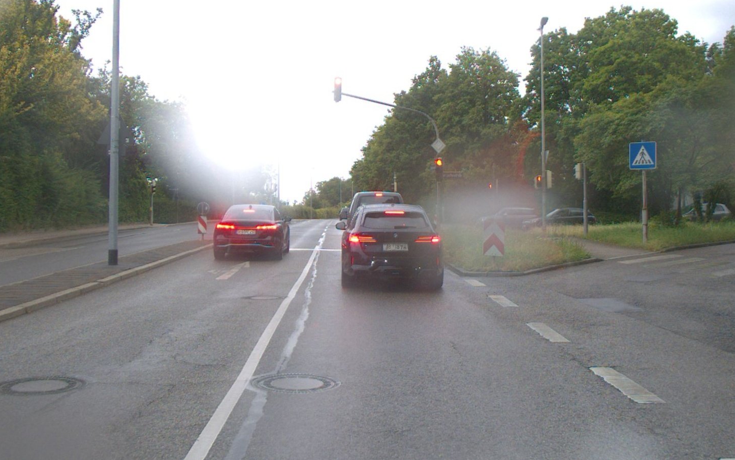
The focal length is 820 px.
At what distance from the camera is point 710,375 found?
7668 millimetres

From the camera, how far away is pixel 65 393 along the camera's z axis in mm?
6949

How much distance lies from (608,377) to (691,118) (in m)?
23.4

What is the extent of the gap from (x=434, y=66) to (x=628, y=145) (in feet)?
170

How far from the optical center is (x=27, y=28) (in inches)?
1419

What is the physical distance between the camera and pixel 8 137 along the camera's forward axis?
111 feet

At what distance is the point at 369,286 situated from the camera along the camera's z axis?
14698 mm

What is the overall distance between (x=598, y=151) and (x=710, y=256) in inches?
309

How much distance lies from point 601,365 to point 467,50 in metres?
66.0

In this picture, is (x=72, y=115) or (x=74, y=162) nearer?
(x=72, y=115)

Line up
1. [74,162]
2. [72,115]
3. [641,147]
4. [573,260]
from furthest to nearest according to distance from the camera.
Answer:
[74,162]
[72,115]
[641,147]
[573,260]

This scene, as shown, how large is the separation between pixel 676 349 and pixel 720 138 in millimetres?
21833

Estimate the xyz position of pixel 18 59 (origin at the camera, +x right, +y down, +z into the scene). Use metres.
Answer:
(-15.03, -7.01, 35.37)

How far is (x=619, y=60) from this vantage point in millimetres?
52166

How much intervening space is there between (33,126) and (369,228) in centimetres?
2788

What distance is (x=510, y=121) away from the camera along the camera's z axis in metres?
63.9

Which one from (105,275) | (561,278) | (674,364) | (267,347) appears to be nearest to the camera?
(674,364)

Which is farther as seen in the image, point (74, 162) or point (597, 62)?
point (597, 62)

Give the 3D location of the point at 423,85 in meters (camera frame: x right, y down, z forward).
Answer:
(5.33, -13.09, 77.45)

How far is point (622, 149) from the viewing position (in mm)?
30771

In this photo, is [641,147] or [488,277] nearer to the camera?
[488,277]

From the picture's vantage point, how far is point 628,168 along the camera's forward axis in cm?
2916

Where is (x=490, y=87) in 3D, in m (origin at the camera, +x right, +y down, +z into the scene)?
(10.66, -11.73, 70.42)
